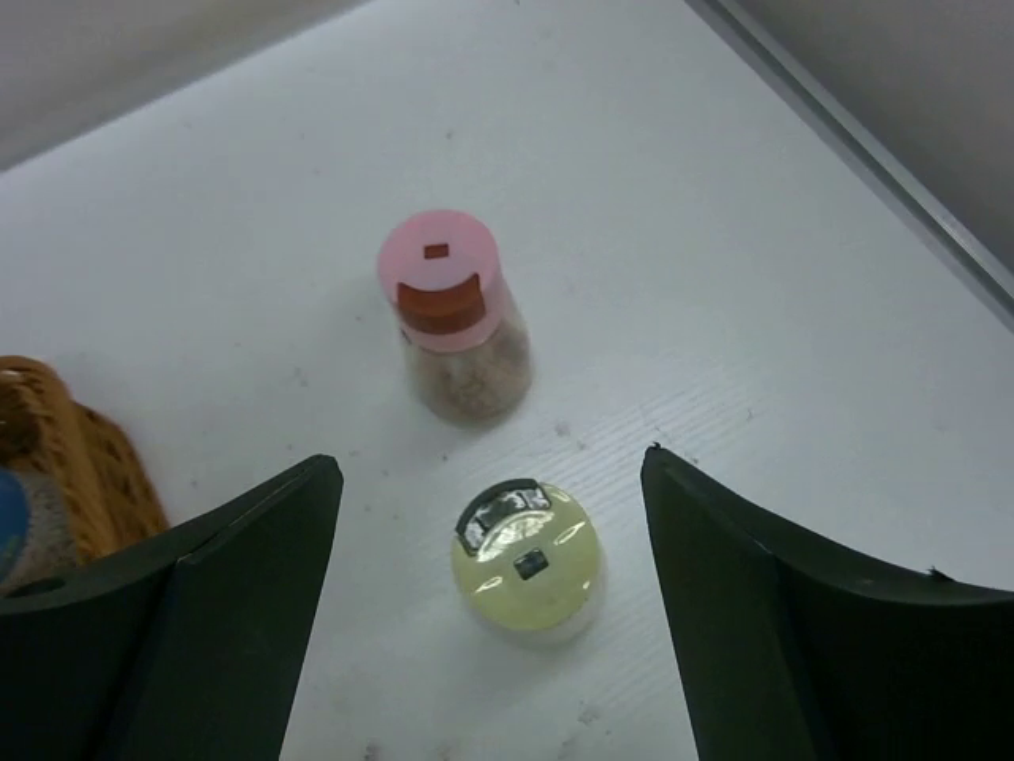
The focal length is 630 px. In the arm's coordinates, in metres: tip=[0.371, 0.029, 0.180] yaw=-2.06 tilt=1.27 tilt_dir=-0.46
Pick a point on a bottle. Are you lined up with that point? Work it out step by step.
Bottle: at (438, 262)
Spot straight below the gripper: (513, 511)
Gap right in the picture ≈ -0.026 m
Gap up in the picture ≈ 0.091 m
Picture right, in the arm's axes = (cos(yaw), sin(yaw)) = (cos(-2.06), sin(-2.06)) = (-0.470, -0.883)
Picture up, in the arm's axes = (-sin(yaw), cos(yaw)) = (0.883, -0.470)
Move = gap right · picture right + gap up · picture up = -0.026 · (-0.470, -0.883) + 0.091 · (0.883, -0.470) = (0.093, -0.020) m
Target = tip + move = (0.371, 0.029) + (0.093, -0.020) = (0.464, 0.009) m
Length of the move = √(0.093² + (-0.020)²) = 0.095 m
Lined up (within 0.02 m)? 0.095 ≥ 0.02, so no
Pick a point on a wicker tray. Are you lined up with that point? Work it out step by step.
Wicker tray: at (54, 436)
Spot straight below the gripper: (513, 511)
Gap right in the picture ≈ -0.206 m
Gap up in the picture ≈ 0.045 m
Picture right, in the arm's axes = (cos(yaw), sin(yaw)) = (cos(-2.06), sin(-2.06)) = (-0.470, -0.883)
Picture up, in the arm's axes = (-sin(yaw), cos(yaw)) = (0.883, -0.470)
Move = gap right · picture right + gap up · picture up = -0.206 · (-0.470, -0.883) + 0.045 · (0.883, -0.470) = (0.137, 0.161) m
Target = tip + move = (0.371, 0.029) + (0.137, 0.161) = (0.508, 0.190) m
Length of the move = √(0.137² + 0.161²) = 0.211 m
Lined up (within 0.02 m)? 0.211 ≥ 0.02, so no
